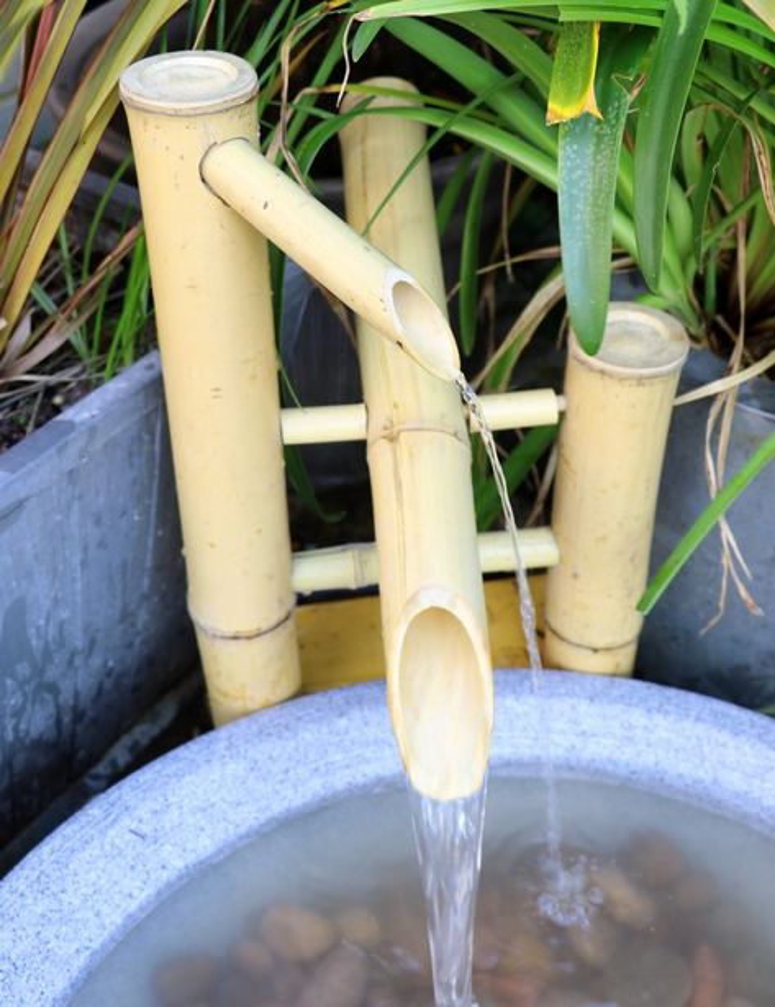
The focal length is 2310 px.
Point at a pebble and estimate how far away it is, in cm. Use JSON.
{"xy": [297, 932], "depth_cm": 143.5}
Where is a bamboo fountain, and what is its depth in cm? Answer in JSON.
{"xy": [397, 419], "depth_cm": 134.8}
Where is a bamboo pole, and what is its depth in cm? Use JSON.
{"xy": [420, 487], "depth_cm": 129.4}
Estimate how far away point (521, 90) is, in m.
1.462
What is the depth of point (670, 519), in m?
1.593
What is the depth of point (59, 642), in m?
1.506
